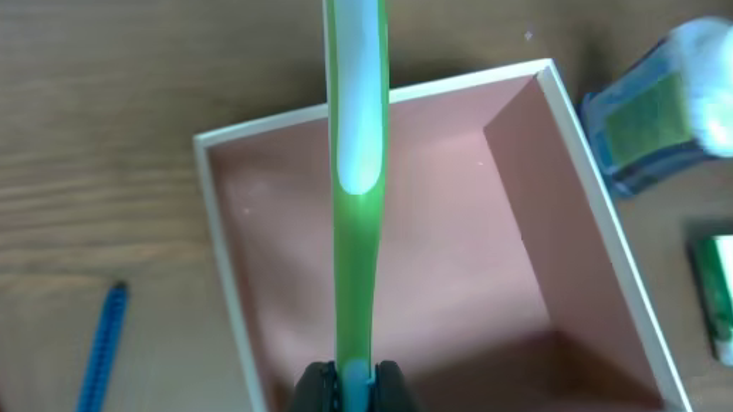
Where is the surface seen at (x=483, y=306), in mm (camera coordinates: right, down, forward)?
(77, 66, 305)

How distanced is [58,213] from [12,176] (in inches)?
1.54

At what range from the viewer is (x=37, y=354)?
257 mm

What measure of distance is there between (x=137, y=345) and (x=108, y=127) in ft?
0.471

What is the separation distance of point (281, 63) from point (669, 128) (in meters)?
0.244

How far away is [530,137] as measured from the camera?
0.918 ft

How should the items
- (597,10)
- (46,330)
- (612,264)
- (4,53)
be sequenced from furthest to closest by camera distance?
(597,10) → (4,53) → (46,330) → (612,264)

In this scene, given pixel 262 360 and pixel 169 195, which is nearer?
pixel 262 360

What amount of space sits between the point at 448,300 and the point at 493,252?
0.046 m

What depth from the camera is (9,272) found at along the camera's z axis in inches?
10.46

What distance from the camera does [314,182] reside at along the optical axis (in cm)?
30.1

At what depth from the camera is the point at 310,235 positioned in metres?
0.294

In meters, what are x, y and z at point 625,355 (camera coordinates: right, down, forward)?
(0.136, 0.079, 0.246)

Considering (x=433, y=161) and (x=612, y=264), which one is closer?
(x=612, y=264)

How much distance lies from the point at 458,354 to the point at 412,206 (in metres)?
0.100

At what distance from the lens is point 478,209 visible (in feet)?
1.052

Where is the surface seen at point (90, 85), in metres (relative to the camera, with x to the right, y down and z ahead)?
(-0.186, -0.081, 0.302)

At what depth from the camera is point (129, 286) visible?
0.902 ft

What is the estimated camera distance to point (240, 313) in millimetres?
265

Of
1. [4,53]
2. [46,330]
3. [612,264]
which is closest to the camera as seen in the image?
[612,264]

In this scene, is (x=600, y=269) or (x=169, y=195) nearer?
(x=600, y=269)

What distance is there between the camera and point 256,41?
329 millimetres

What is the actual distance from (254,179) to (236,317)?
86 mm
